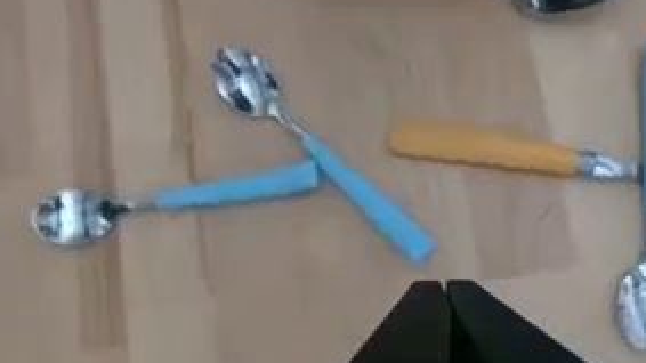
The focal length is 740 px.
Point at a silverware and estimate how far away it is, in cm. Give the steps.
Pixel: (245, 83)
Endpoints: (217, 54), (422, 259)
Size in the image = sqrt((422 - 217)**2 + (259 - 54)**2) = 290 px
Actual size ~ 15.6 cm
Depth = focal length * actual size / size in the image = 740 * 15.6 / 290 = 39.8 cm
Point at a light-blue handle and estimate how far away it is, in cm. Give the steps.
Pixel: (389, 215)
Endpoints: (303, 132), (427, 256)
Size in the image = sqrt((427 - 303)**2 + (256 - 132)**2) = 175 px
Actual size ~ 9.3 cm
Depth = focal length * actual size / size in the image = 740 * 9.3 / 175 = 39.3 cm
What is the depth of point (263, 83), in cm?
39.5
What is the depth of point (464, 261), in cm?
37.2
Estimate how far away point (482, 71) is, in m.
0.39
